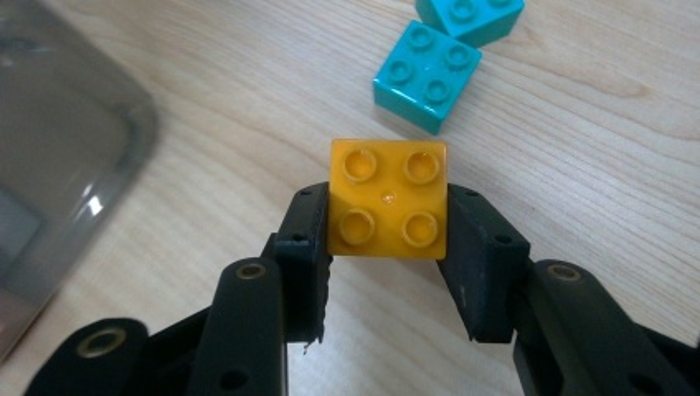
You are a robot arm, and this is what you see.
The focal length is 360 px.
How much distance separates the camera from the small yellow four-stud plastic brick near (388, 198)? Use a full sentence.
Answer:
The small yellow four-stud plastic brick near (388, 198) has a depth from the camera of 100 mm.
How much distance separates the camera from the surface at (329, 48)? Use a full sentence.
Answer:
The surface at (329, 48) has a depth from the camera of 165 mm.
How much distance separates the camera from the wooden table near (207, 91)? Use a full sentence.
Answer:
The wooden table near (207, 91) has a depth from the camera of 168 mm.
How much distance separates the camera from the surface at (461, 48)? Use a full sentence.
Answer:
The surface at (461, 48) has a depth from the camera of 136 mm.
How much distance separates the camera from the surface at (362, 47)? Use a full sentence.
Answer:
The surface at (362, 47) has a depth from the camera of 163 mm.
How much distance separates the camera from the surface at (75, 274)? Use a full sentence.
Answer:
The surface at (75, 274) has a depth from the camera of 159 mm.
